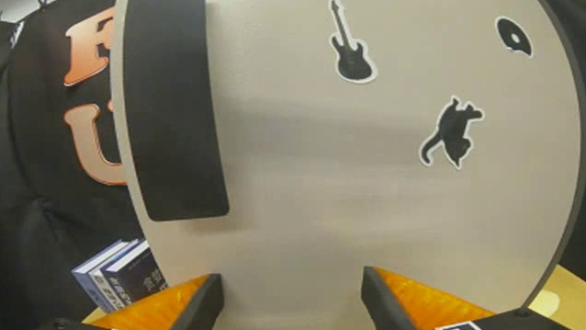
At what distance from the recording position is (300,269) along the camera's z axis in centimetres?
15.1

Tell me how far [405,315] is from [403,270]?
7.1cm

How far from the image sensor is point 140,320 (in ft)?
0.289

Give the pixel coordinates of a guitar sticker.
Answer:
[350, 45]

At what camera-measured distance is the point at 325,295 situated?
157mm

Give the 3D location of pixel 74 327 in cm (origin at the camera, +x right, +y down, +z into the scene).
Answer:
(-7.1, 6.0, 6.4)

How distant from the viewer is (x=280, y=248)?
5.76 inches

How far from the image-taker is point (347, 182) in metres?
0.143

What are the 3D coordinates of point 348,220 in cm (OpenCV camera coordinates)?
(2.8, 3.2, 14.8)

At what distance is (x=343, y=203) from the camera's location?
145 mm

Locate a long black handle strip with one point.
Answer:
(172,90)

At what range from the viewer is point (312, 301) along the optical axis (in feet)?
0.513

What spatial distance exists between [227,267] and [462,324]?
0.115 metres

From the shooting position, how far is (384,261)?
0.512 ft

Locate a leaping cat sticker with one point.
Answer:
(453, 131)

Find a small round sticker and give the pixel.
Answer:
(513, 35)

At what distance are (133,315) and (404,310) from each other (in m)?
0.106
